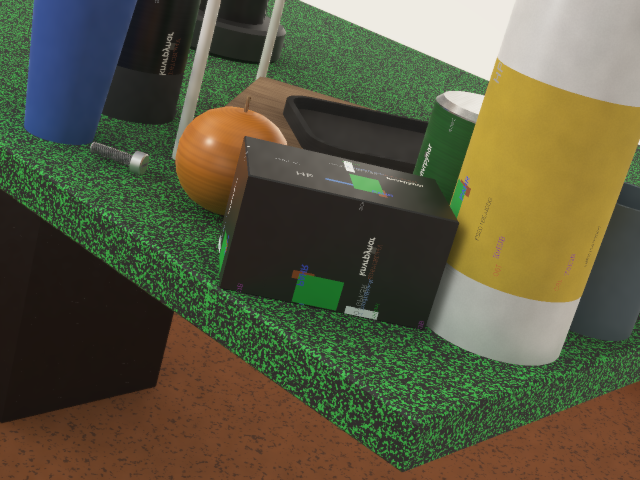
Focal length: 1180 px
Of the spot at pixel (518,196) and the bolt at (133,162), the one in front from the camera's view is the spot at pixel (518,196).
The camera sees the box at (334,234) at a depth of 25.4 inches.
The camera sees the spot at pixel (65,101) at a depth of 31.3 inches.
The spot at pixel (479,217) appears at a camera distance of 25.4 inches.
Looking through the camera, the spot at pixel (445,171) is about 28.7 inches away.
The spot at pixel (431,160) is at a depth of 29.0 inches.
